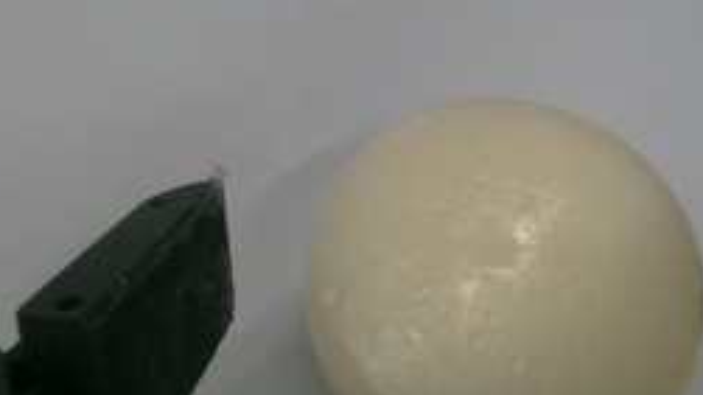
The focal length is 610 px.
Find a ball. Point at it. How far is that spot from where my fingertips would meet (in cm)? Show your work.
Where the fingertips would meet: pixel (463, 217), depth: about 11.4 cm
Ball: pixel (505, 306), depth: about 9.0 cm
Ahead = object depth - fingertip depth = 9.0 - 11.4 = -2.4 cm
Right of the fingertips: about 0.4 cm
Down from the fingertips: about 1.2 cm
Total distance = sqrt(ahead^2 + right^2 + down^2) = sqrt((-2.4)^2 + 0.4^2 + 1.2^2) = 2.7 cm
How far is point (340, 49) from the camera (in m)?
0.160
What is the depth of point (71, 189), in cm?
13.9
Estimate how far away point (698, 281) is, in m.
0.097
